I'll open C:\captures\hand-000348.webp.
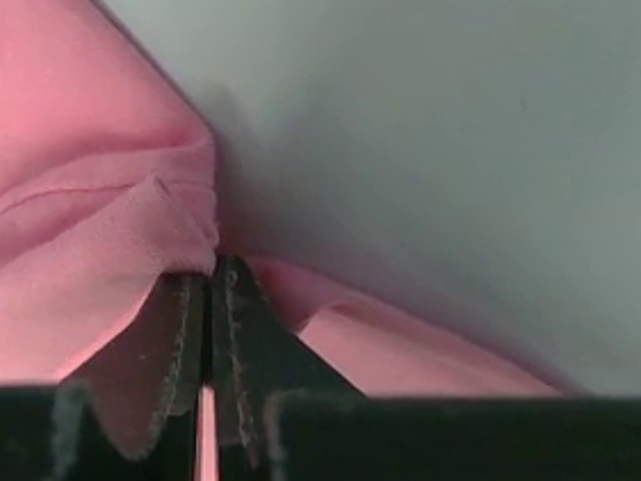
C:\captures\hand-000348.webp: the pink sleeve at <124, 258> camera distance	6.3 inches
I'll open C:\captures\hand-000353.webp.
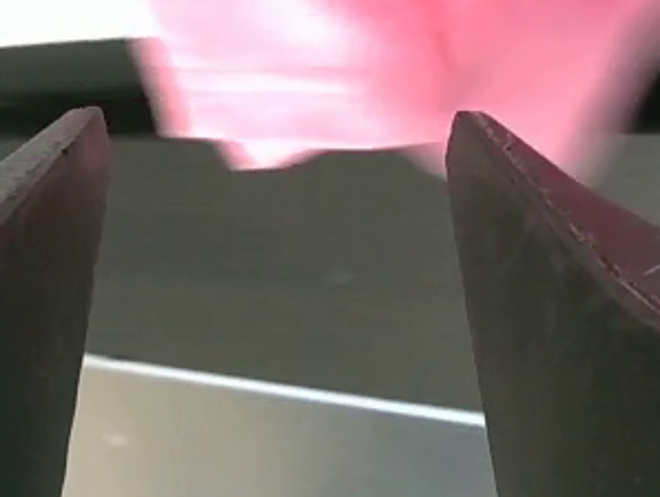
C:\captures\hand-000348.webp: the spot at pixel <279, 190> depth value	5.9 inches
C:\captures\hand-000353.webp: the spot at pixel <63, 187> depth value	4.7 inches
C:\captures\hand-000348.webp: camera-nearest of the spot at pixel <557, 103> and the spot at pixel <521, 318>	the spot at pixel <557, 103>
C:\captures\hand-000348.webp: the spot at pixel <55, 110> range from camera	6.7 inches
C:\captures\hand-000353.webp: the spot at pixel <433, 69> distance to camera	8.5 inches
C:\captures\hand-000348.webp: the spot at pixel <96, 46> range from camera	6.1 inches
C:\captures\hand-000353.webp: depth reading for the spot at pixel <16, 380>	3.9 inches
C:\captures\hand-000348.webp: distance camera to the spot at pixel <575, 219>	5.0 inches
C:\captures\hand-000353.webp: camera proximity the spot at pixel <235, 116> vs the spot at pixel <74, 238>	the spot at pixel <74, 238>
